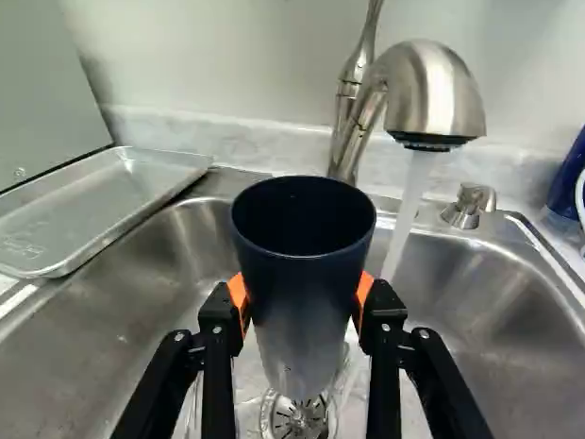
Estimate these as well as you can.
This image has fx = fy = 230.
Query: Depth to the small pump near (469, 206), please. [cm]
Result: 33 cm.
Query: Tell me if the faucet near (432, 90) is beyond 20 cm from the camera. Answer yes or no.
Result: No.
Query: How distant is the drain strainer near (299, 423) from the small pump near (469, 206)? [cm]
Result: 40 cm.
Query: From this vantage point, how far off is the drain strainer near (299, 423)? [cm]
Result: 31 cm.
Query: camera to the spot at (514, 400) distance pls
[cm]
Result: 25 cm.
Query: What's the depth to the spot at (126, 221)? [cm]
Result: 28 cm.
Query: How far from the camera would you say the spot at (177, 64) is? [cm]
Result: 43 cm.
